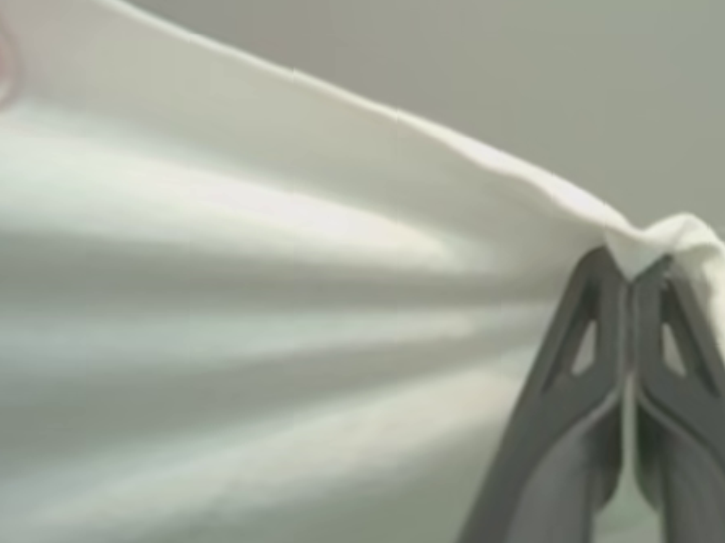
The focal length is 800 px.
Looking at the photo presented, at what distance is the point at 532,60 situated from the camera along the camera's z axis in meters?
0.267

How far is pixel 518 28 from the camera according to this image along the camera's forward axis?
0.263m

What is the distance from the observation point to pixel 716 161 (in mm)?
285

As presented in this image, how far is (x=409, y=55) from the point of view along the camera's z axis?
0.894ft

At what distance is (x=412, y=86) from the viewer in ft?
0.910

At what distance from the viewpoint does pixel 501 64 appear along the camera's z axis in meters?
0.269

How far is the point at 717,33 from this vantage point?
26.7 cm
